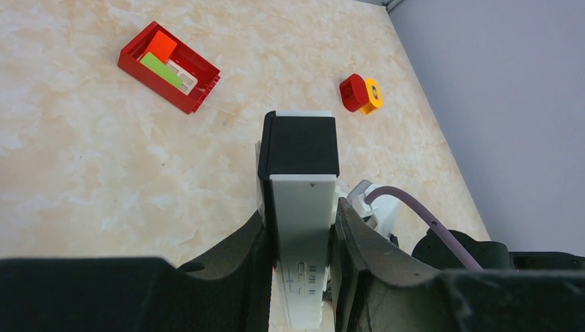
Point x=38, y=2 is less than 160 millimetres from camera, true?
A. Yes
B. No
B
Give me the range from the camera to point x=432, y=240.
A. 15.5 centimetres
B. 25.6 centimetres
B
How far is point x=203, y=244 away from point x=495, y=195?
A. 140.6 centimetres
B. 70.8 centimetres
B
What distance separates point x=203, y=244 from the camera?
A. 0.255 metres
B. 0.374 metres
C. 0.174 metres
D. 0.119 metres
B
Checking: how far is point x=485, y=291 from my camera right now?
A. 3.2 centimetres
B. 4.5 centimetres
A
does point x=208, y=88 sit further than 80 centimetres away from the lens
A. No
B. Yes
A
